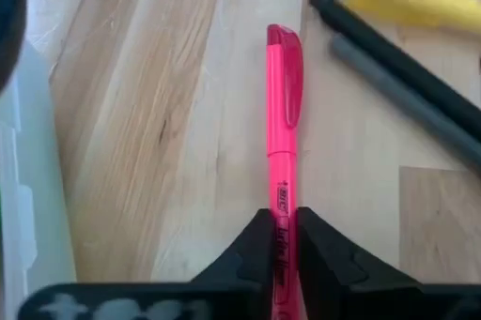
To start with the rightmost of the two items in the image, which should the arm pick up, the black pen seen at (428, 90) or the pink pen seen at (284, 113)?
the black pen
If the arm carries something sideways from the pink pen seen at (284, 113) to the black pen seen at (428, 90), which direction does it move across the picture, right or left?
right
